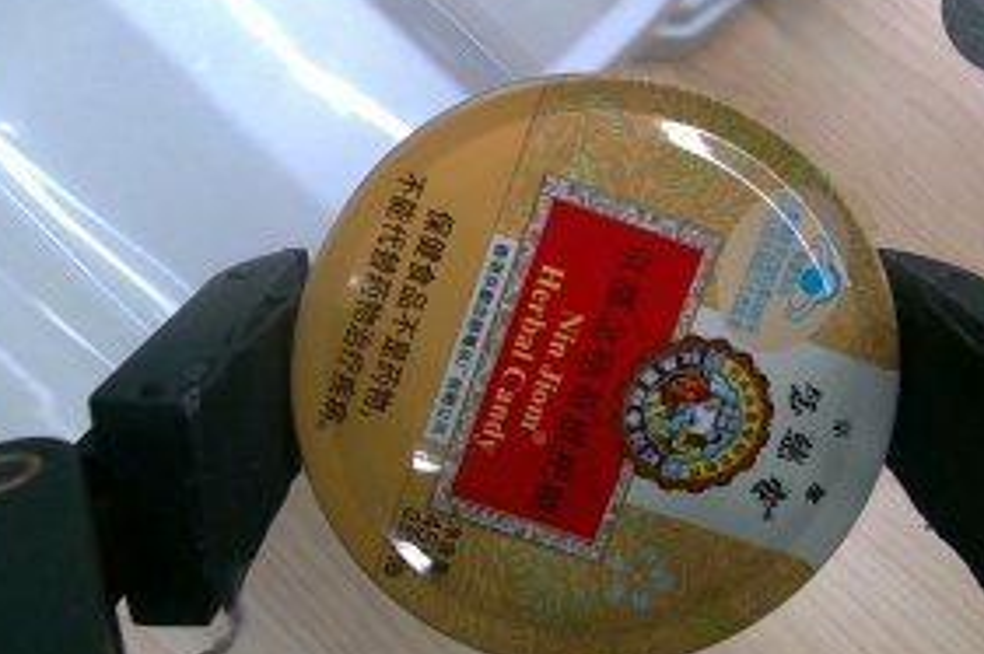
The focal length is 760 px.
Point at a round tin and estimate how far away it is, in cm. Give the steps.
Location: (593, 375)
Endpoints: (295, 372), (894, 372)
Span in pixels = 894 − 295 = 599 px
Real span ≈ 5.8 cm
Distance = focal length × real span / span in pixels = 760 × 5.8 / 599 = 7.4 cm
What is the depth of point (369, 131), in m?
0.262
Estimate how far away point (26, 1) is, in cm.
25.7
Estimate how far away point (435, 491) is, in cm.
7.3
